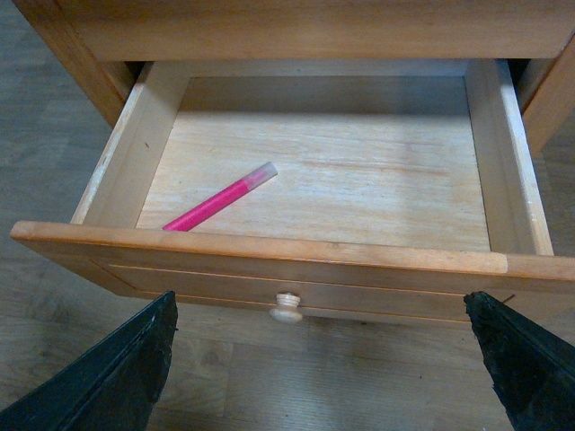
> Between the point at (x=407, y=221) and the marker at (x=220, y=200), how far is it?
17.4cm
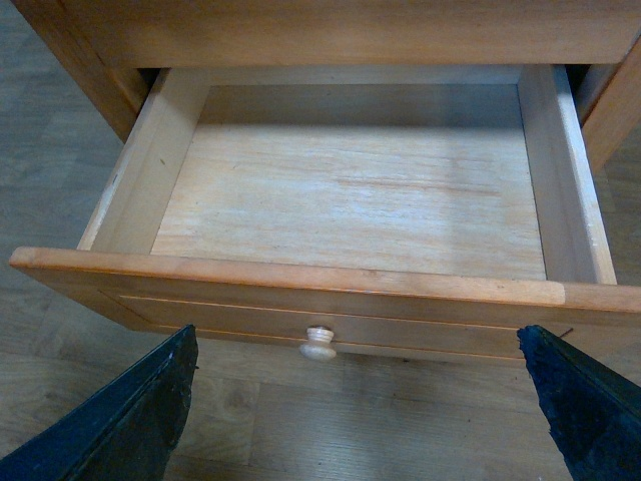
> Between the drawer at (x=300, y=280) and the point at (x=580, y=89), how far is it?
25.6cm
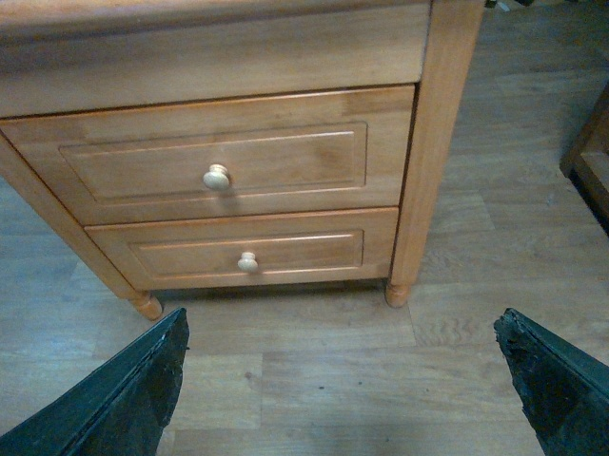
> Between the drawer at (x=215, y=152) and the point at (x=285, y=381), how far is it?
36.5cm
